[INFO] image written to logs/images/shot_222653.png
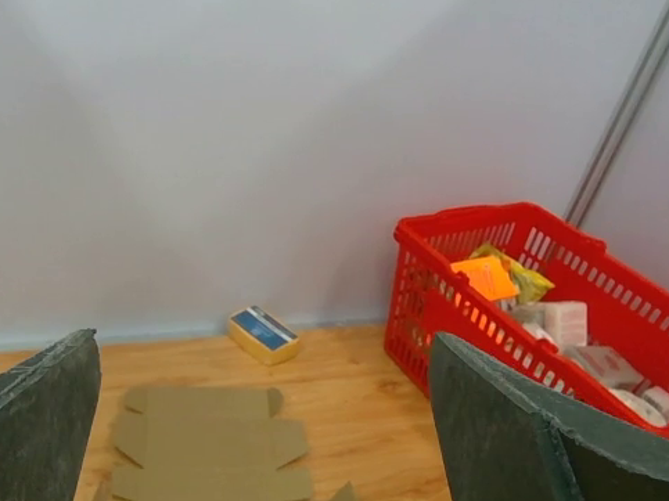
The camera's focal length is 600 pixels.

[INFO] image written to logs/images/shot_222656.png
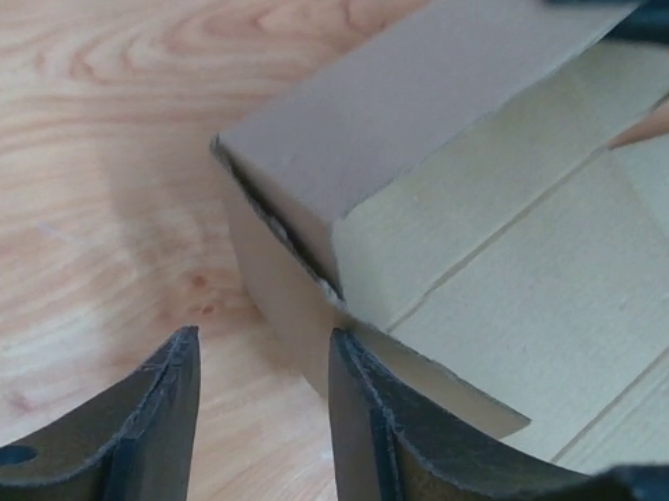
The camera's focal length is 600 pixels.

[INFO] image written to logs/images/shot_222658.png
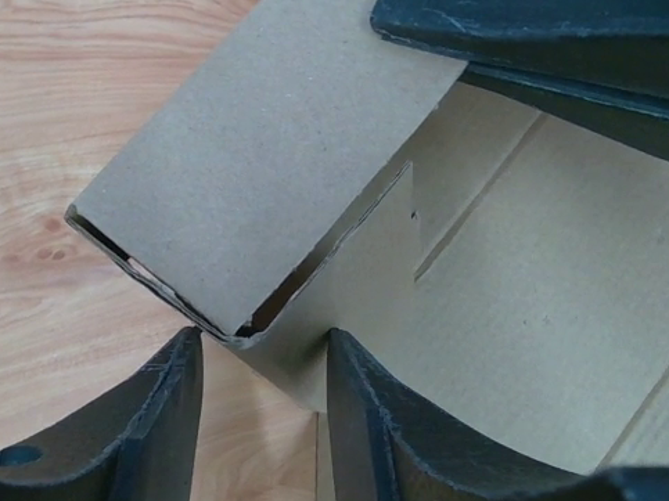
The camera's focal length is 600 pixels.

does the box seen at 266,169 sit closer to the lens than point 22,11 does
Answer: Yes.
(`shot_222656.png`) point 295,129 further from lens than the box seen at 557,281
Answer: No.
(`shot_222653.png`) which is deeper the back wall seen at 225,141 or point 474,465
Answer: back wall seen at 225,141
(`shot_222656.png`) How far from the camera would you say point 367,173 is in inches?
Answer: 5.3
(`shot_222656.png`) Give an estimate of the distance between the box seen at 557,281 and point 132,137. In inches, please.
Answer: 7.5
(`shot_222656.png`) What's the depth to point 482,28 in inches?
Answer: 6.3
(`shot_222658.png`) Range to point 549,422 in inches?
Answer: 8.6
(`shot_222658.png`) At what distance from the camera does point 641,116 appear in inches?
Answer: 4.8
